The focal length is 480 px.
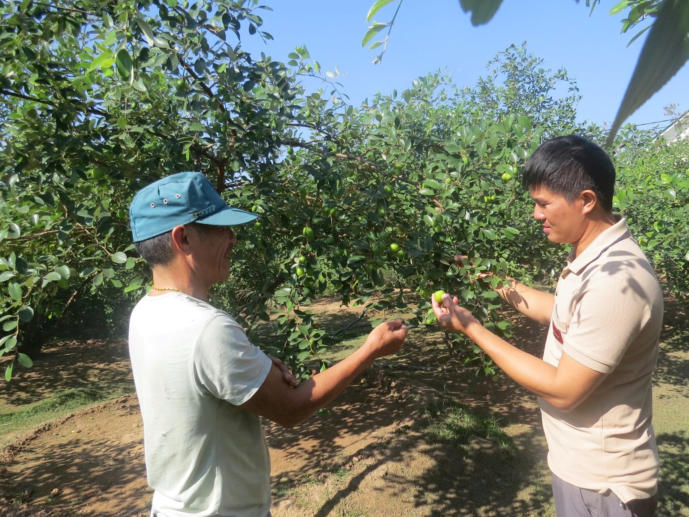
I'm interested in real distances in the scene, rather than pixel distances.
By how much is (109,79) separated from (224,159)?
1.22m

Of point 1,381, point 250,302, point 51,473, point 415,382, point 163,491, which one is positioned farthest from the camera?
point 1,381

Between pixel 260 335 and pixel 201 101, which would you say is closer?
pixel 201 101

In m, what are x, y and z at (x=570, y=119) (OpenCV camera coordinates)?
(3.50, -2.16, 7.41)

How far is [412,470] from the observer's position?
13.4 ft

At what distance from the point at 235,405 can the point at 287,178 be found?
2.27 m

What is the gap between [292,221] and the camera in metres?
2.93

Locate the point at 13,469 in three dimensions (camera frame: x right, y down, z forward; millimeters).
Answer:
(-3224, 2061, 4834)

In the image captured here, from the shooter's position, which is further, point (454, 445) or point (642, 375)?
point (454, 445)

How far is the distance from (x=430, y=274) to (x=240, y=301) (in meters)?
4.60

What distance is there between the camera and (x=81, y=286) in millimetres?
3765

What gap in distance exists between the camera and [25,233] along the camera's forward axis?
8.61ft

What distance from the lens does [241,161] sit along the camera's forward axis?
2.60 metres

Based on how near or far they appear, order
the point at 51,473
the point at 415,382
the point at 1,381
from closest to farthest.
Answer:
the point at 51,473 < the point at 415,382 < the point at 1,381

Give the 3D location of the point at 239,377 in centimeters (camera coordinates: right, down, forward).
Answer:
(-26, 30, 122)

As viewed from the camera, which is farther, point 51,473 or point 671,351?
point 671,351

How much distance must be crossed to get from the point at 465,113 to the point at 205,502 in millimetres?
5928

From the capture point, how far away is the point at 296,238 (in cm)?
295

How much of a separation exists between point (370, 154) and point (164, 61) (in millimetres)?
1593

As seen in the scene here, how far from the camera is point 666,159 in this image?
31.3 ft

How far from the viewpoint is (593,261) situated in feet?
4.75

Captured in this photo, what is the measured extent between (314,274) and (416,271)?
1.86 feet

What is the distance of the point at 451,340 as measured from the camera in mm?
4410
